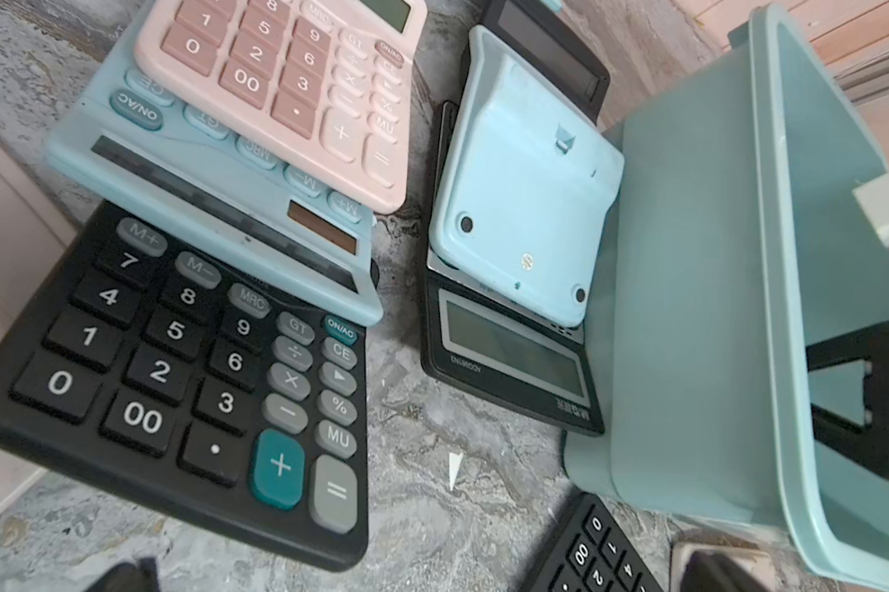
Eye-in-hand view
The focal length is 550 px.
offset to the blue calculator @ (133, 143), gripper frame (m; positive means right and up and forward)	-0.095, 0.038, 0.120
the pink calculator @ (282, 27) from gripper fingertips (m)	0.211
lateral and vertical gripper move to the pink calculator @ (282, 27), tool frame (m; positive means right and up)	-0.058, 0.065
